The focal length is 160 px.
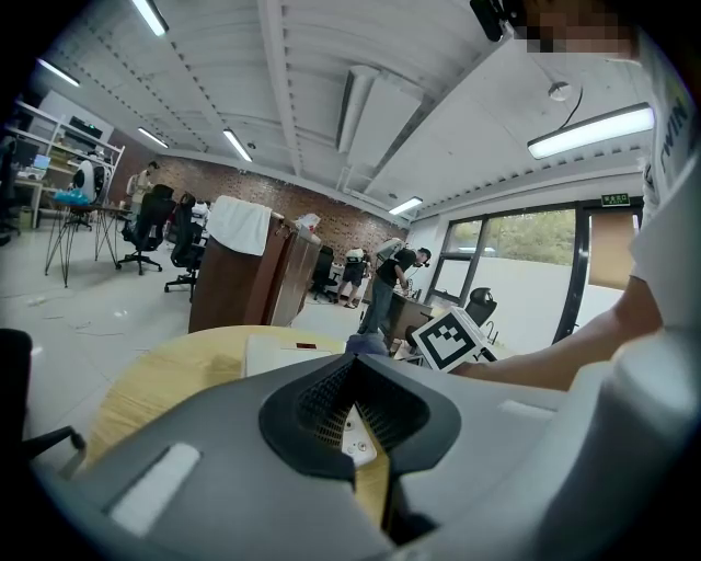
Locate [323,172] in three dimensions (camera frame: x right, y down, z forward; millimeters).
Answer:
(-712, -2534, 3656)

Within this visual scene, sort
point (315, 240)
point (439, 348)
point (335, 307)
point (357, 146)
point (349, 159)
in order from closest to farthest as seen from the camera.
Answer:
point (439, 348)
point (315, 240)
point (357, 146)
point (349, 159)
point (335, 307)

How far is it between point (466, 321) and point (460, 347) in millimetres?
36

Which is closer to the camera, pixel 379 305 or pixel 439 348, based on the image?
pixel 439 348

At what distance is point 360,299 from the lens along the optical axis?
11.875ft

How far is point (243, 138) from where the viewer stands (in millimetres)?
2615

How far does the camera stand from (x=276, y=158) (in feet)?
11.015

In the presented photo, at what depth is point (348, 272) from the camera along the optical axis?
322.0cm

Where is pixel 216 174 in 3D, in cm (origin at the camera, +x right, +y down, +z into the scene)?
(-364.7, -269.6, 325.9)

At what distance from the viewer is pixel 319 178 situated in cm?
392.8

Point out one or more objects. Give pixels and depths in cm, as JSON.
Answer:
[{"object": "phone", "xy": [287, 354], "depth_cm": 24.1}, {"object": "cloth", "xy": [367, 345], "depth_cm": 28.2}]

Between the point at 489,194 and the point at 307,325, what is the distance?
11.108 feet

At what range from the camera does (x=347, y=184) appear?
371.3 cm

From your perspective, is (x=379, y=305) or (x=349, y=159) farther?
(x=349, y=159)

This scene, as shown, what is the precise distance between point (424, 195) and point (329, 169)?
7.407ft

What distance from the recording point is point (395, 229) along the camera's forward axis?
180.08 inches

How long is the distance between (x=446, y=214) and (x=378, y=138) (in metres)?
2.327

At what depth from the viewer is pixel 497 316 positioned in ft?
6.349
